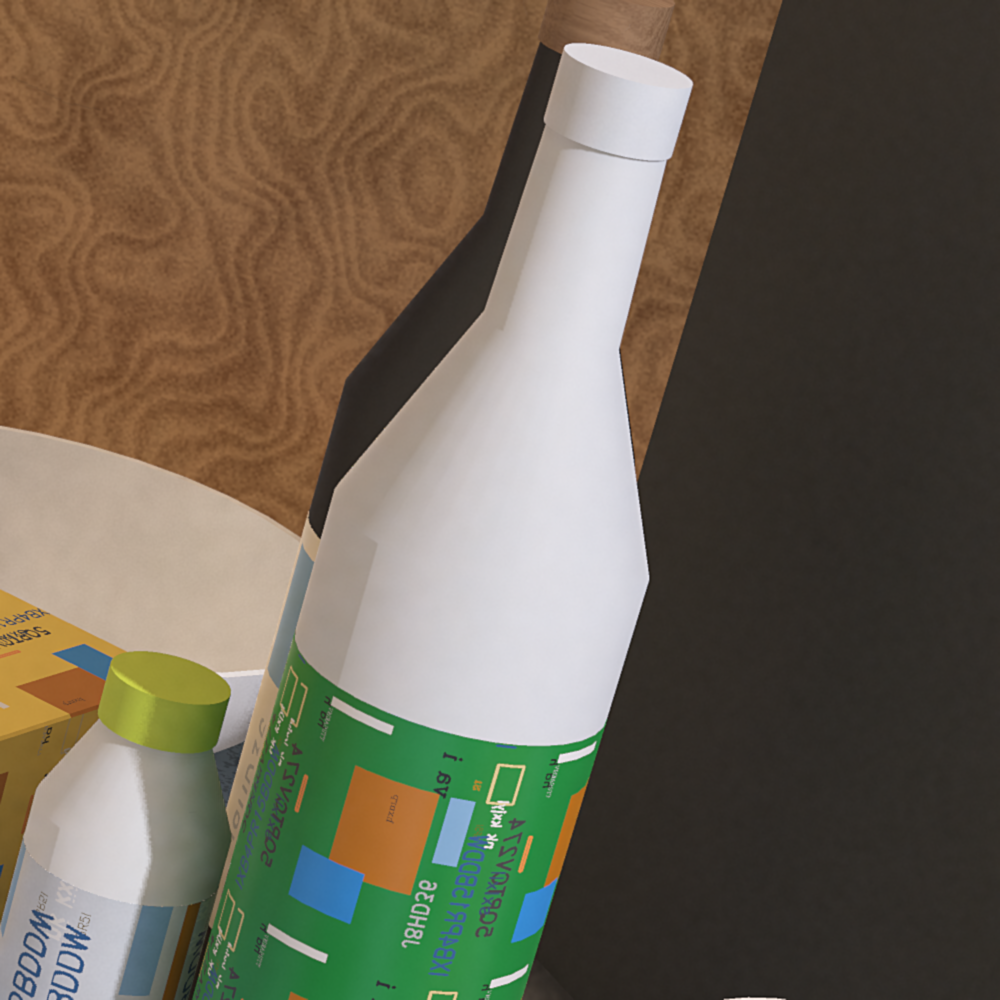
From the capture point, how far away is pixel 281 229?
64.00 inches

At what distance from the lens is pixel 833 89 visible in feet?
3.760

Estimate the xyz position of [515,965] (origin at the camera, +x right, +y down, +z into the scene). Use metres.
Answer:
(0.004, 0.109, 1.005)

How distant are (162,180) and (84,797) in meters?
0.632

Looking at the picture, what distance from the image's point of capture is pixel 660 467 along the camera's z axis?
3.952 ft

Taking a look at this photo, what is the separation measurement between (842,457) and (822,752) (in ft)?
0.256

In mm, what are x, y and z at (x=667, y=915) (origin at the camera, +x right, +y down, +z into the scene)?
(46, 115, 1182)

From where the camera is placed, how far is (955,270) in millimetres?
1092

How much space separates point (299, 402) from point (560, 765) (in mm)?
674

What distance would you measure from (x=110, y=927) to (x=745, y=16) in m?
0.651

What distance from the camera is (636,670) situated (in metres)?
1.207

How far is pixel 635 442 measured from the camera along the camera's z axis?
1.634 meters

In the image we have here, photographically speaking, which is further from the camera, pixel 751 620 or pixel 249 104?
pixel 249 104

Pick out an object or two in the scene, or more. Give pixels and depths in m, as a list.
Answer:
- bottle (124, 844): 1.020 m

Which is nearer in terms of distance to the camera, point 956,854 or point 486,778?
point 486,778

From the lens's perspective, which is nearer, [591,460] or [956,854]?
[591,460]

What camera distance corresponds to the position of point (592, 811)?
122.1 cm

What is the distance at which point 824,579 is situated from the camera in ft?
3.710
